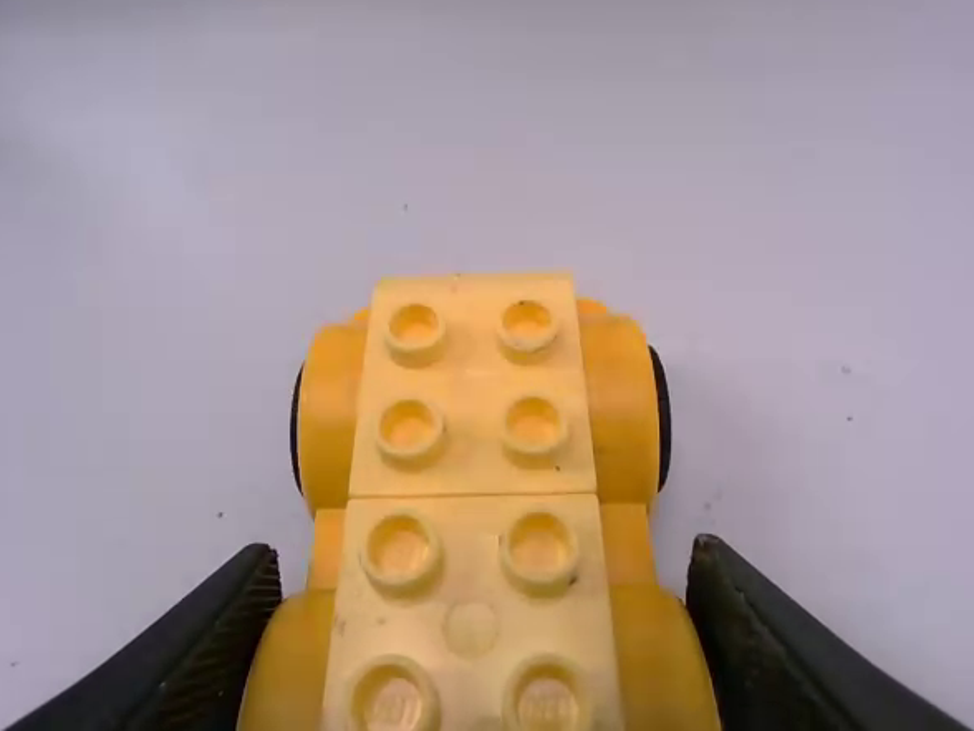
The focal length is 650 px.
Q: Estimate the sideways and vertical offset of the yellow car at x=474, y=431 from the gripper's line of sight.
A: left by 0.1 centimetres, then up by 2.7 centimetres
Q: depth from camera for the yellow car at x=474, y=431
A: 8.2 centimetres
